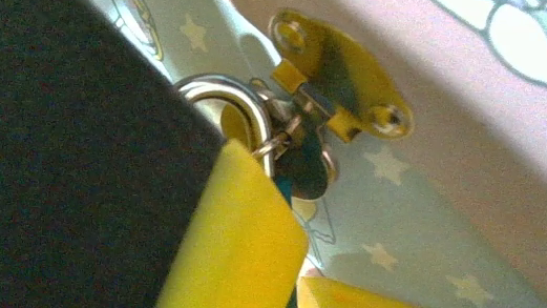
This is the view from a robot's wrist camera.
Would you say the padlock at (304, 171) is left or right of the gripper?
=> Confirmed: right.
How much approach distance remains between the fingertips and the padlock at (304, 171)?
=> About 0.7 cm, forward only.
